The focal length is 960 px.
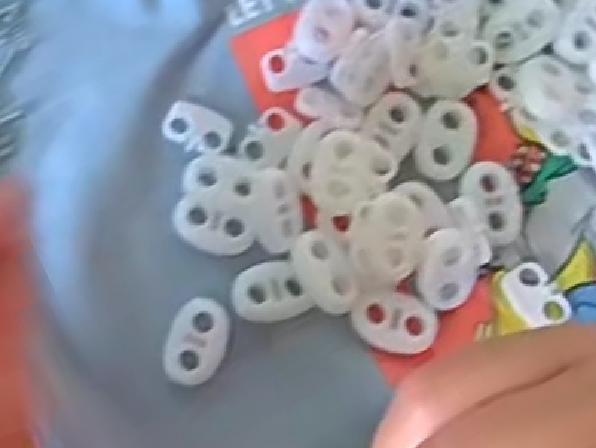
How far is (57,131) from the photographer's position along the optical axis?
25.7cm

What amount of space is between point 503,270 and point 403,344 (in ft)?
0.113

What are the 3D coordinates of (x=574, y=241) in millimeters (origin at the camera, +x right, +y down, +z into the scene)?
(73, 4, 269)

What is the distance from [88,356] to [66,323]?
0.034ft

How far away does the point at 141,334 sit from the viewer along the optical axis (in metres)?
0.254

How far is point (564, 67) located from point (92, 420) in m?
0.156

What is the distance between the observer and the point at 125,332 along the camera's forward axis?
25.3cm

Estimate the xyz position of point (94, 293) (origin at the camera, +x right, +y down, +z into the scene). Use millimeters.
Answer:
(-55, 18, 253)

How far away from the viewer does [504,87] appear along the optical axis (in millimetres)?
271

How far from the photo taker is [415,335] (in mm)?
257

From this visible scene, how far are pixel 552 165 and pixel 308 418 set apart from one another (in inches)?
3.70

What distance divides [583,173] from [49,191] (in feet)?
0.472

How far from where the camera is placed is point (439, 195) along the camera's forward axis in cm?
26.4

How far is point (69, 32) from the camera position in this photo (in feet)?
0.860

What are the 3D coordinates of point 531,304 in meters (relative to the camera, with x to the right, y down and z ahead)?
(0.060, 0.020, 0.264)

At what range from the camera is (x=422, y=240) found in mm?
256

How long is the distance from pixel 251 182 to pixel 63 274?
5.6cm

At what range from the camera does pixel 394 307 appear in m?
0.257
